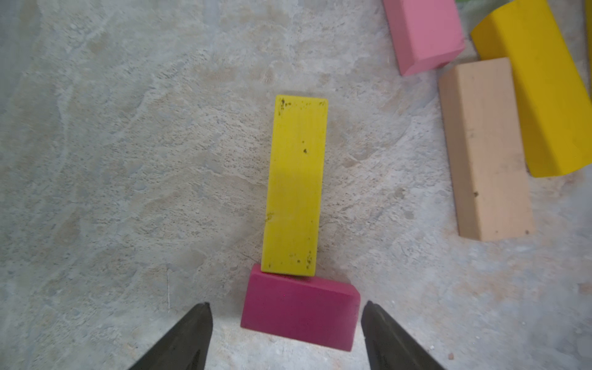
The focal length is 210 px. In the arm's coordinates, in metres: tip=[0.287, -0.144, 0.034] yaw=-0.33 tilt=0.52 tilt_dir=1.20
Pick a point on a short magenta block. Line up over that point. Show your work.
Short magenta block: pixel (303, 309)
Going straight down, the gripper lands at: (287, 305)
Error right in the picture ≈ 0.008 m
Error up in the picture ≈ -0.002 m
Picture right, in the arm's axes = (cos(yaw), sin(yaw)) = (cos(-0.33), sin(-0.33)) = (0.946, -0.324)
Picture up, in the arm's axes = (-sin(yaw), cos(yaw)) = (0.324, 0.946)
Move = error right × picture right + error up × picture up = 0.008 × (0.946, -0.324) + (-0.002) × (0.324, 0.946) = (0.007, -0.004) m
Goal = tip + move = (0.287, -0.144) + (0.007, -0.004) = (0.294, -0.148) m
Distance to move = √(0.007² + (-0.004)²) = 0.008 m
Lined up before the move (within 0.02 m)? 0.008 < 0.02, so yes
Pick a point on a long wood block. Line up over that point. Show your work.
Long wood block: pixel (478, 98)
Going straight down, the gripper lands at: (287, 305)
Error right in the picture ≈ 0.100 m
Error up in the picture ≈ 0.098 m
Picture right, in the arm's axes = (cos(yaw), sin(yaw)) = (cos(-0.33), sin(-0.33)) = (0.946, -0.324)
Picture up, in the arm's axes = (-sin(yaw), cos(yaw)) = (0.324, 0.946)
Move = error right × picture right + error up × picture up = 0.100 × (0.946, -0.324) + 0.098 × (0.324, 0.946) = (0.126, 0.060) m
Goal = tip + move = (0.287, -0.144) + (0.126, 0.060) = (0.413, -0.084) m
Distance to move = √(0.126² + 0.060²) = 0.140 m
Lined up before the move (within 0.02 m)? 0.140 ≥ 0.02, so no
